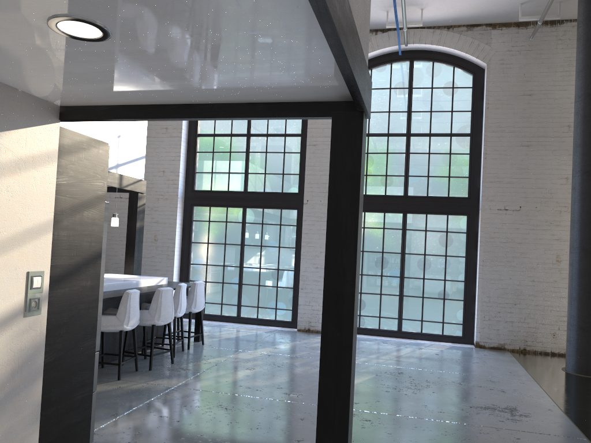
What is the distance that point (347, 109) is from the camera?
105 inches

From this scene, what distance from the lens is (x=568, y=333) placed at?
276 inches

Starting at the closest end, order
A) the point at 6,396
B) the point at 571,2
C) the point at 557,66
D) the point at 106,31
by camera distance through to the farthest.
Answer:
the point at 106,31, the point at 6,396, the point at 571,2, the point at 557,66

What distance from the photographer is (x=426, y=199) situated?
29.4 ft

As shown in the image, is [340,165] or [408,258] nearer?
[340,165]

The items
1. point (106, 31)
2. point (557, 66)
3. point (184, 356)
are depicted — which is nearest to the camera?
point (106, 31)

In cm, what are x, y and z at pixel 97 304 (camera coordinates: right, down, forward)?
(-141, 54, 366)

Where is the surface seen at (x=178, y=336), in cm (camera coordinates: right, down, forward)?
(-165, 150, 718)

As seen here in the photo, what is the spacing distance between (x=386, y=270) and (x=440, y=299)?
3.46 feet

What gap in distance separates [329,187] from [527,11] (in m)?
7.34

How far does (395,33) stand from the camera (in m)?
8.96

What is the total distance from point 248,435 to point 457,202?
612cm

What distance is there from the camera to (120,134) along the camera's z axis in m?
7.17

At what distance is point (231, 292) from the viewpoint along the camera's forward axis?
982 cm

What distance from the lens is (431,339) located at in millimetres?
8849

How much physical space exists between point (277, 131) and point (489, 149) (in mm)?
3800

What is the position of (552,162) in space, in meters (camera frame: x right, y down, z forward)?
(4.16, -1.08, 8.27)

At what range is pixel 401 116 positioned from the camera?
920 cm

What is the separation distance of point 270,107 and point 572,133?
23.5 feet

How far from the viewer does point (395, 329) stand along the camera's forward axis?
906 centimetres

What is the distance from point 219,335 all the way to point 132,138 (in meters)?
3.38

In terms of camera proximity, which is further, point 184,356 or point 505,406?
point 184,356

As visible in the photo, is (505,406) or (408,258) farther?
(408,258)
